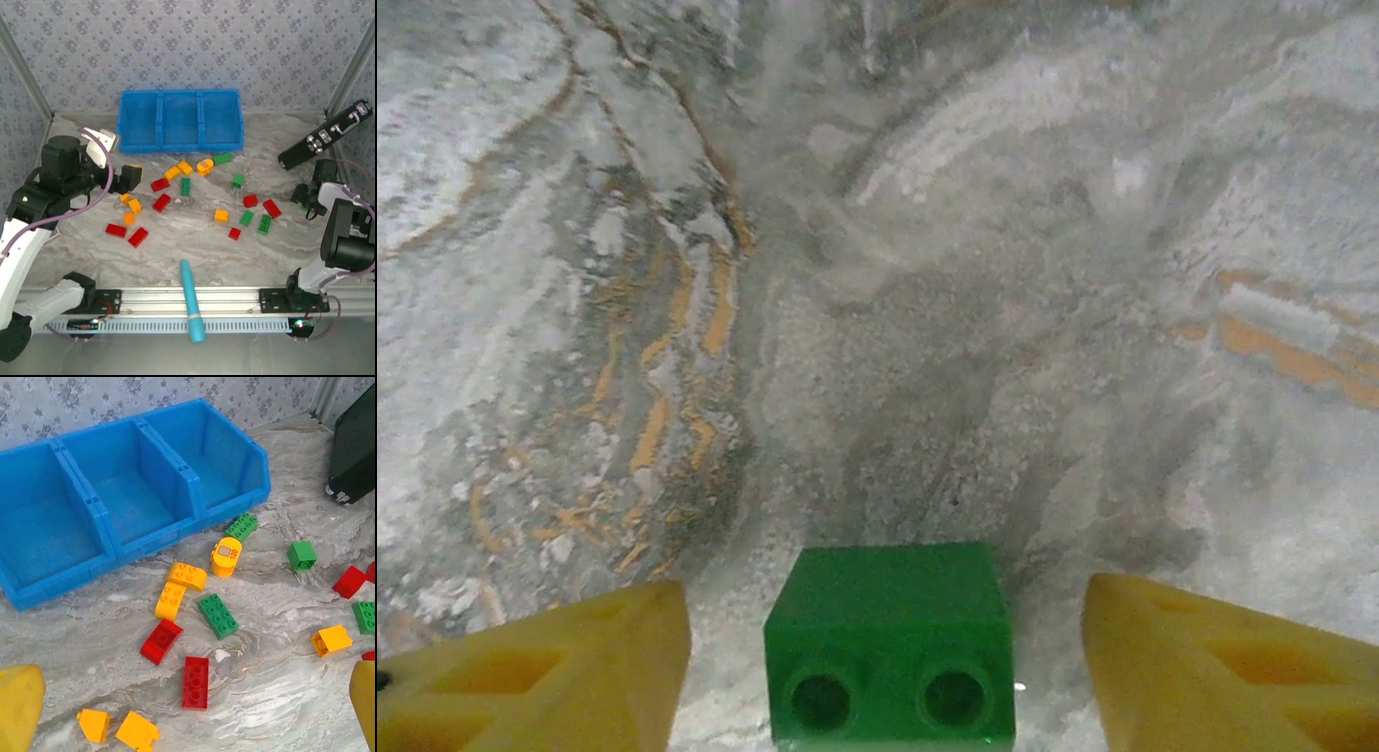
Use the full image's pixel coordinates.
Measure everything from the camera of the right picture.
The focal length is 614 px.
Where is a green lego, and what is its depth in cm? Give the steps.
Pixel: (890, 635)
Edge pixels: (766, 652), (1011, 645)
Apparent span = √((1011 − 766)² + (652 − 645)²) = 245 px
Physical span ≈ 3.1 cm
Depth = focal length × physical span / apparent span = 614 × 3.1 / 245 = 7.8 cm
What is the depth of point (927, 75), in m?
0.100
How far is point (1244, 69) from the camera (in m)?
0.097
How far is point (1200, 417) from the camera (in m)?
0.101
